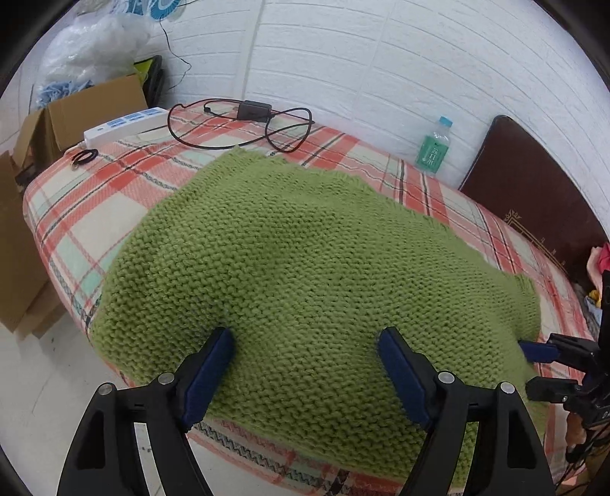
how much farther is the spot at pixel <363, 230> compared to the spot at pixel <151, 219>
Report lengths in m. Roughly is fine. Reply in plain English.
Approximately 0.03 meters.

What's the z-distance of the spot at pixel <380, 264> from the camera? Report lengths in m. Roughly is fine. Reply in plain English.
0.12 meters.

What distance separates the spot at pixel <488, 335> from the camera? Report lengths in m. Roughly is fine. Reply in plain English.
Somewhere near 0.10 meters.

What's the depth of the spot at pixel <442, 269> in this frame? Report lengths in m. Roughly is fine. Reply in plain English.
Estimated at 0.13 meters.

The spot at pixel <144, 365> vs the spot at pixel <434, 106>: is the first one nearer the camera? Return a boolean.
true

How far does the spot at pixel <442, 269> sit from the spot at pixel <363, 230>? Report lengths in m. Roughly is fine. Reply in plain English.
About 0.06 meters, straight-line.

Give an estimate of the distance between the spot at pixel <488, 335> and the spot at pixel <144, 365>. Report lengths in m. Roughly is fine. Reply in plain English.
Close to 0.18 meters.

